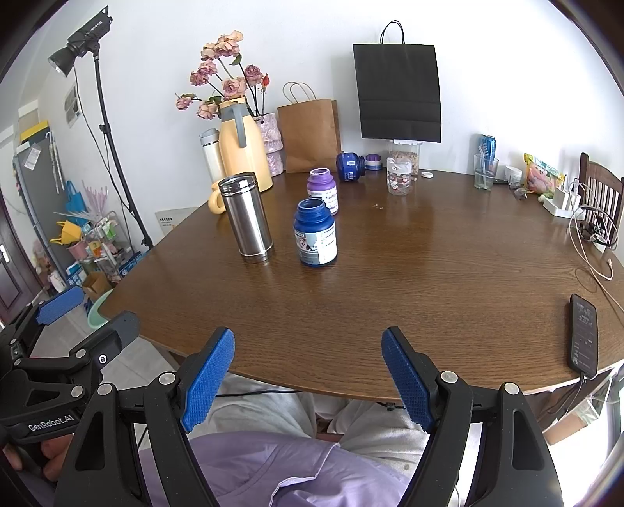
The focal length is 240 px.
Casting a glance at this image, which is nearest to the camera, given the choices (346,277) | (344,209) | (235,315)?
(235,315)

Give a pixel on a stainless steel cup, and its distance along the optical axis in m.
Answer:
(249, 217), 0.369 m

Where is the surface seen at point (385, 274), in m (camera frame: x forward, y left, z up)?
(0.350, -0.113, -0.014)

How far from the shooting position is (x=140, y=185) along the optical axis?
114.7cm

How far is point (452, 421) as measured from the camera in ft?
0.164

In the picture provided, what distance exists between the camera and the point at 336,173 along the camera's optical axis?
0.771 m

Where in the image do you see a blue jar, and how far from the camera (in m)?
(314,234), 0.345 m

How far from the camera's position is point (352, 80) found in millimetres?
623

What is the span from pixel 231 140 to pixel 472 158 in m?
0.816

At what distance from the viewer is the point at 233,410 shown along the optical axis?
0.343 metres

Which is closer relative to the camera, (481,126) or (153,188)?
(481,126)

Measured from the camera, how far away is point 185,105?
64.2 centimetres

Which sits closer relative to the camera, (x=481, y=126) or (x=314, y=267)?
(x=314, y=267)

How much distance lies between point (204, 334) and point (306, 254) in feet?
0.637

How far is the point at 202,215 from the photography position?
2.112 ft

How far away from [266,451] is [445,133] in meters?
0.951

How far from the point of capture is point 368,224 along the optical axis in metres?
0.475

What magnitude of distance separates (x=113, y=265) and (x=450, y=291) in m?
2.020

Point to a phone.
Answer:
[584,337]

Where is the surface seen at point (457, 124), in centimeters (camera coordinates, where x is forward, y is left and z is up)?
(60.9, -50.9, 48.7)
